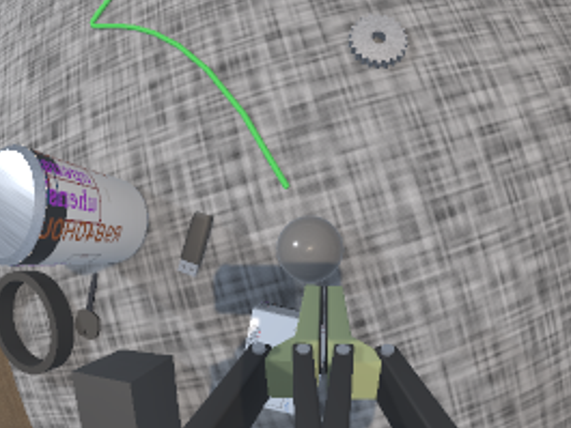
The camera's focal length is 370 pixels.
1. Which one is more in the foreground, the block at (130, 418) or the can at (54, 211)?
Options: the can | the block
the can
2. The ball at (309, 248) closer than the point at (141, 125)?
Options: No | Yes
Yes
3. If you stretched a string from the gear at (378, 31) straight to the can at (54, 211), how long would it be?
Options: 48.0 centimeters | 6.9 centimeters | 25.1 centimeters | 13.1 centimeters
25.1 centimeters
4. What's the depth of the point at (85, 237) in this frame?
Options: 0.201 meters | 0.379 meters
0.201 meters
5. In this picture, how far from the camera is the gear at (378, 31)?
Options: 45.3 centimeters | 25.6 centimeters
25.6 centimeters
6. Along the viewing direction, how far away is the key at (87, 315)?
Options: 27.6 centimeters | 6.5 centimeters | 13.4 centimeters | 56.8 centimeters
27.6 centimeters
